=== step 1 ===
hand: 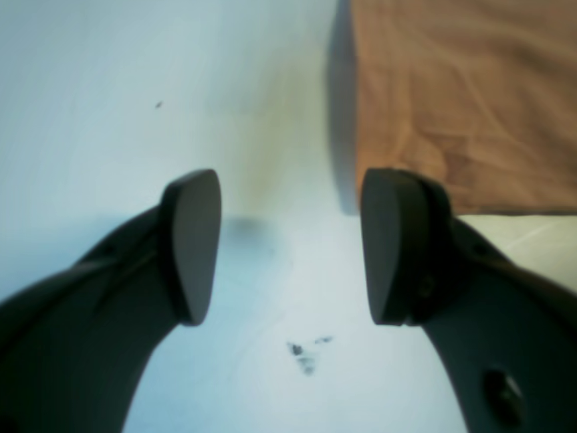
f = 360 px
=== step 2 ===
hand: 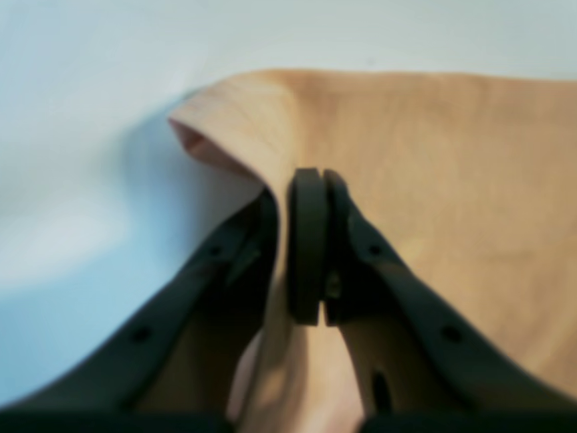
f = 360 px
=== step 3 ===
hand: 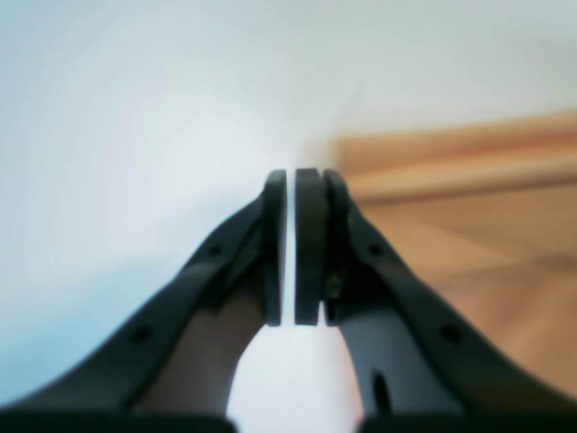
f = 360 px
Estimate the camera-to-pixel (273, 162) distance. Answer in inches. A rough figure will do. 8
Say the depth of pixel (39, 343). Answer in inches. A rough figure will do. 7
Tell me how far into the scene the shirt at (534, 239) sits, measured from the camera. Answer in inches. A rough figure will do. 7
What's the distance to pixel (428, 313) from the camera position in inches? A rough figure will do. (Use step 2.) 3
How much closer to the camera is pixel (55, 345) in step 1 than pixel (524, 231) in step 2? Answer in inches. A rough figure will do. 3
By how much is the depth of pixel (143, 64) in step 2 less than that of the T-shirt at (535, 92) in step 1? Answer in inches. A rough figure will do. 2
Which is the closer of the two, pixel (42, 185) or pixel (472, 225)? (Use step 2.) pixel (42, 185)
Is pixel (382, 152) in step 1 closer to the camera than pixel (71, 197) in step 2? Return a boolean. false
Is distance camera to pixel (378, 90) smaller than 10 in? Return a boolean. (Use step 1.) true
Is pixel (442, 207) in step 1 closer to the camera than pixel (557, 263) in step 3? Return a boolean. true
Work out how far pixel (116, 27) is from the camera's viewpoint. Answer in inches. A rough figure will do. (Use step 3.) 8
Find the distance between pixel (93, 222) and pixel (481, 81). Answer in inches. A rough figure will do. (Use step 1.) 7
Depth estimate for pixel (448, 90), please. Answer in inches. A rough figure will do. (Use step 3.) 8
